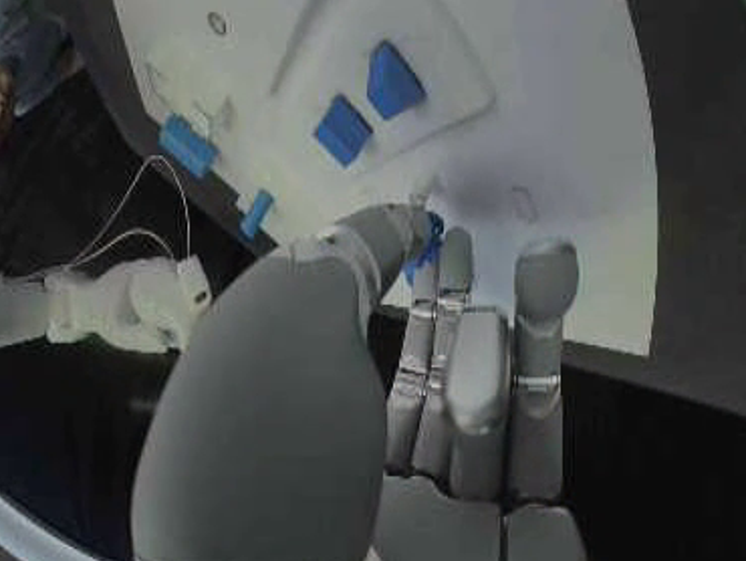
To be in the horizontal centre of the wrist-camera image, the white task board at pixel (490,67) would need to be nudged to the left.
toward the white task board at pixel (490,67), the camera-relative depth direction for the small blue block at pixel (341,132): closer
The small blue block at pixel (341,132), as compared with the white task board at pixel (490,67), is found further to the left in the image.
